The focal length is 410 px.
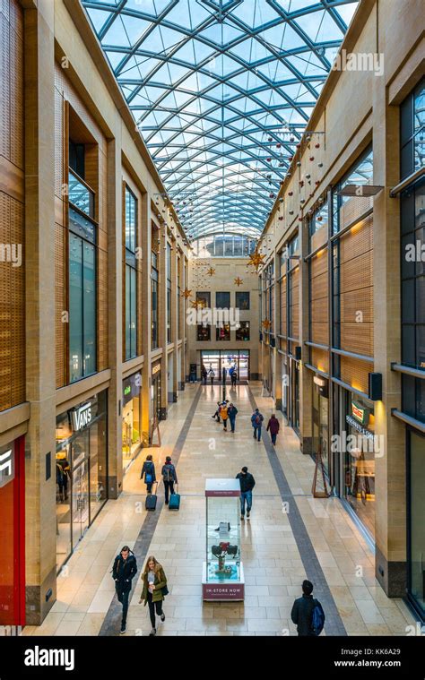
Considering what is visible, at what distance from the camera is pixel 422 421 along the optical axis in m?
7.25

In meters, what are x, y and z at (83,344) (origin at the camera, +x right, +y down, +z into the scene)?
(-3.46, 0.12, 11.08)

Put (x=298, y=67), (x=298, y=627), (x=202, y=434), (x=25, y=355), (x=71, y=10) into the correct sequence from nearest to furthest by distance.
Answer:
(x=298, y=627) → (x=25, y=355) → (x=71, y=10) → (x=298, y=67) → (x=202, y=434)

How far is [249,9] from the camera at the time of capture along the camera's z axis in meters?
14.6

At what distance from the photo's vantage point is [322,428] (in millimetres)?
15867

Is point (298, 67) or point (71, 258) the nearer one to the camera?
point (71, 258)

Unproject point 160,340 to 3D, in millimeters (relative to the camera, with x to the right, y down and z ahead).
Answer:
(-3175, 54, 24969)

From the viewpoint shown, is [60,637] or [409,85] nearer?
[60,637]

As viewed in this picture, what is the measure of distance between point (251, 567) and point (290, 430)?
14.0m

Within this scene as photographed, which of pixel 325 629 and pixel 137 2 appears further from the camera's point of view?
pixel 137 2

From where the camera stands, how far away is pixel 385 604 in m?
7.70

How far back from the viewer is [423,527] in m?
7.45

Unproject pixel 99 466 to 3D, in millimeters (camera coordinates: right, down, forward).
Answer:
(-3463, 3860, 12594)

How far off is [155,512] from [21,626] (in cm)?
506

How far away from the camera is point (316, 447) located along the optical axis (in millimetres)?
17422

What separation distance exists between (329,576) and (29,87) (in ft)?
36.6

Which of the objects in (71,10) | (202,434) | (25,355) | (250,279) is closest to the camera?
(25,355)

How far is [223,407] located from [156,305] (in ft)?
23.2

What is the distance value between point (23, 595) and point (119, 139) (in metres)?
13.2

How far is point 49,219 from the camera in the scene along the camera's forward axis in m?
7.99

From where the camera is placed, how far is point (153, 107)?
19.7 metres

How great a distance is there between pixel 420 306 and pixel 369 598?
559 centimetres

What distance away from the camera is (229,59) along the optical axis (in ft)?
59.0
